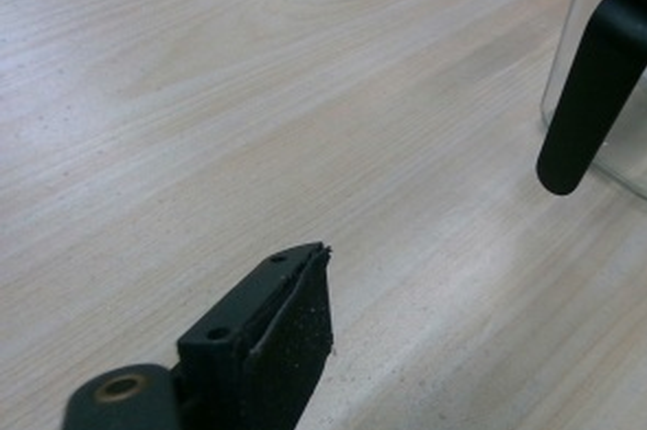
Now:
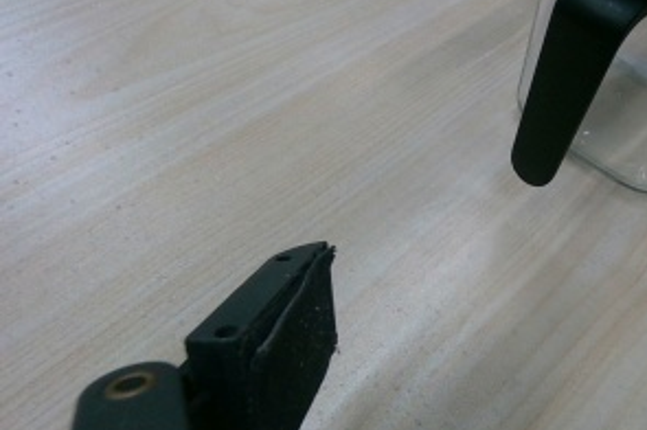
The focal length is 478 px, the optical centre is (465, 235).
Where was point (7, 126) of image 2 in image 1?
[59, 120]
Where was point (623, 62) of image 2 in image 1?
[646, 79]
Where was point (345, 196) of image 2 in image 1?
[374, 198]
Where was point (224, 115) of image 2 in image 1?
[261, 116]
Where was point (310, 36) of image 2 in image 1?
[342, 43]
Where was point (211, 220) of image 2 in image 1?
[247, 216]
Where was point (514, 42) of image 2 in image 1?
[538, 56]
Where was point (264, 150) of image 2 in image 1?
[298, 151]
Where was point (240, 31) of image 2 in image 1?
[276, 37]
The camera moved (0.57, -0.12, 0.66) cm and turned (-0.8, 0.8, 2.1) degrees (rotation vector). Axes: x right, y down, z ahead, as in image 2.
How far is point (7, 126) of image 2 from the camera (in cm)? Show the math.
Same point in image 1: (59, 120)
Lens distortion: small
Corrected for the turn = (59, 120) rotated by (0.8, -0.8, -2.1) degrees = (42, 127)
Shift in x = 42 - 7 = 35 px
Pixels from centre = 42 - 465 = -423 px
Depth = (focal length × move right - pixels from centre × move ahead) / shift = (478 × 0.57 - (-423) × 0.66) / 35 = (272.46 - (-279.18)) / 35 = 551.64 / 35 = 15.8 cm
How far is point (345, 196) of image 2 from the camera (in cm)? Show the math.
Same point in image 1: (374, 198)
Lens distortion: small
Corrected for the turn = (374, 198) rotated by (0.8, -0.8, -2.1) degrees = (366, 195)
Shift in x = 366 - 345 = 21 px
Pixels from centre = 366 - 465 = -99 px
Depth = (focal length × move right - pixels from centre × move ahead) / shift = (478 × 0.57 - (-99) × 0.66) / 21 = (272.46 - (-65.34)) / 21 = 337.8 / 21 = 16.1 cm
